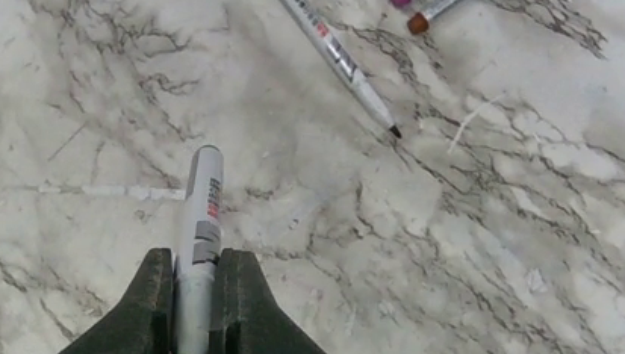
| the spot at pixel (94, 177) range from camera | 0.35 m |
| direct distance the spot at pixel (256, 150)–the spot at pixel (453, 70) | 0.11 m |
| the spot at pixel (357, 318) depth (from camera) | 0.32 m |
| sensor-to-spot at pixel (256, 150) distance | 0.35 m |
